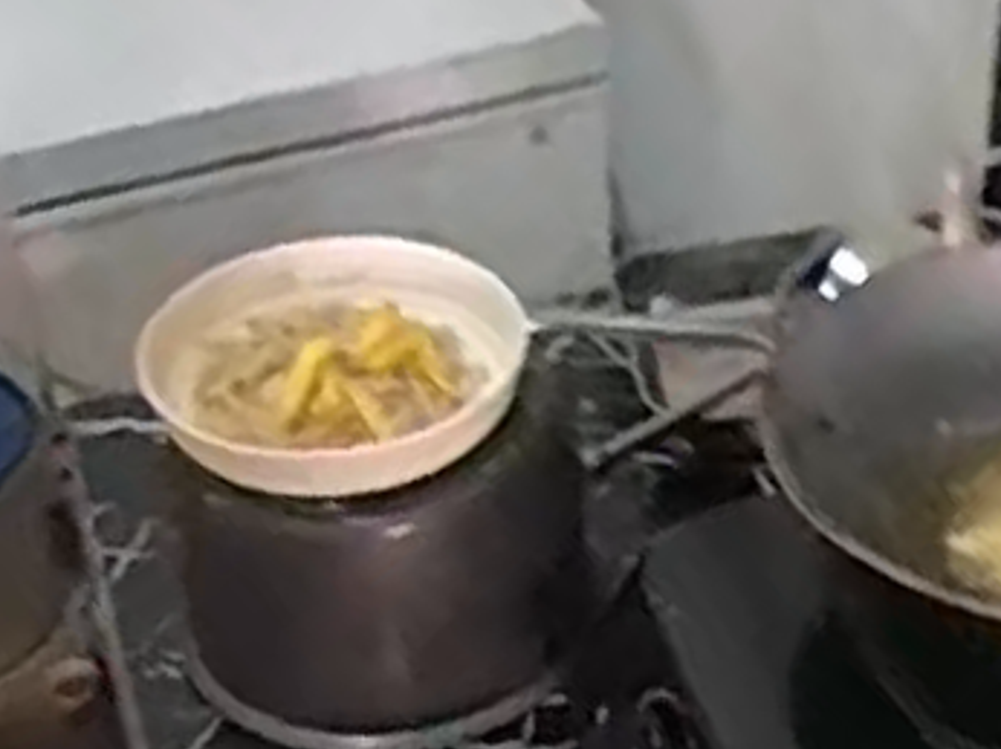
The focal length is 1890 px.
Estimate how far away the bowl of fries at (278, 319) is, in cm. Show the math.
Opposite edges: (133, 366), (525, 366)
Actual span ≈ 19.1 cm
Apparent span = 525 − 133 = 392 px
Depth = focal length × actual span / apparent span = 1890 × 19.1 / 392 = 92.1 cm
